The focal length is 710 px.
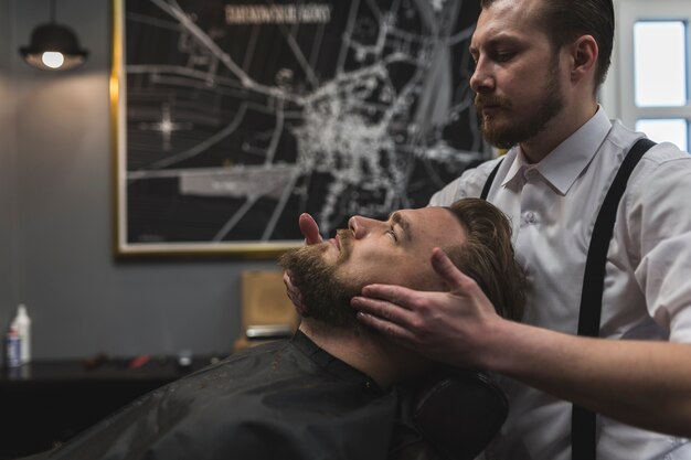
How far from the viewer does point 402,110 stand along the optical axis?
352 cm

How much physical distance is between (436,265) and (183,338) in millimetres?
2493

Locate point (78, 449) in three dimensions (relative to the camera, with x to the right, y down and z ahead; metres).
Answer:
(-0.58, 0.48, 1.56)

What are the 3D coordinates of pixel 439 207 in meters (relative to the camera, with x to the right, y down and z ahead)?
(0.23, -0.05, 1.74)

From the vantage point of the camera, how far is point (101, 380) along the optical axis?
3.04 meters

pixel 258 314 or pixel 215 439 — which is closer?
pixel 215 439

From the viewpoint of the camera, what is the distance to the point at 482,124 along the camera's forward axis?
1.63 m

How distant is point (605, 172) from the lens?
153 centimetres

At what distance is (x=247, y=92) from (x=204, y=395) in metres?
2.20

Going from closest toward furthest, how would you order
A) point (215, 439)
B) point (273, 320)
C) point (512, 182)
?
1. point (215, 439)
2. point (512, 182)
3. point (273, 320)

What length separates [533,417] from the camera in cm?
156

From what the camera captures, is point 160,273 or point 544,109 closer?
point 544,109

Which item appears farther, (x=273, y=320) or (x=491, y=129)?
(x=273, y=320)

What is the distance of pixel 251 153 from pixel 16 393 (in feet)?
4.90

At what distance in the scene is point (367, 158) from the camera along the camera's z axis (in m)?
3.52

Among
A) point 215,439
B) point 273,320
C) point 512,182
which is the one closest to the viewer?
point 215,439

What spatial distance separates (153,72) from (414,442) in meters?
2.54

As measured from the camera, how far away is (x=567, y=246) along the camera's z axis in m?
1.52

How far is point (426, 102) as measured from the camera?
3521 millimetres

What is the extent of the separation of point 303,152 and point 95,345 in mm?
1394

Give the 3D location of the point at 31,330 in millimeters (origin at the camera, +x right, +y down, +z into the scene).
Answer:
(-1538, 492, 3500)

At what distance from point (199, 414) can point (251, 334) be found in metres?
1.76

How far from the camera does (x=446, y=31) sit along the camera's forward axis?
352 cm
